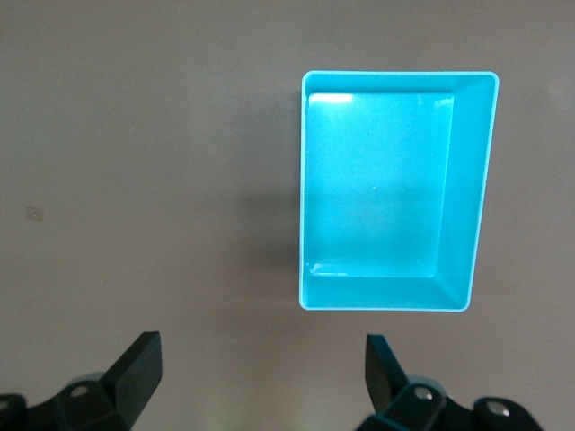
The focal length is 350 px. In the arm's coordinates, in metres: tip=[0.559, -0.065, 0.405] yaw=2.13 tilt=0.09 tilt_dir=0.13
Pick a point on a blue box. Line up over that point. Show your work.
Blue box: pixel (468, 180)
Where the gripper would land: (289, 205)
Offset right in the picture ≈ 0.247 m
Offset up in the picture ≈ 0.046 m
Picture right, in the arm's axes = (cos(yaw), sin(yaw)) = (cos(2.13), sin(2.13)) = (-0.531, 0.848)
Picture up, in the arm's axes = (-sin(yaw), cos(yaw)) = (-0.848, -0.531)
Move = offset right × picture right + offset up × picture up = 0.247 × (-0.531, 0.848) + 0.046 × (-0.848, -0.531) = (-0.170, 0.185) m
New position = tip + move = (0.559, -0.065) + (-0.170, 0.185) = (0.389, 0.120) m
Length of the move = √((-0.170)² + 0.185²) = 0.251 m
Lined up to begin with (within 0.02 m)? 0.251 ≥ 0.02, so no
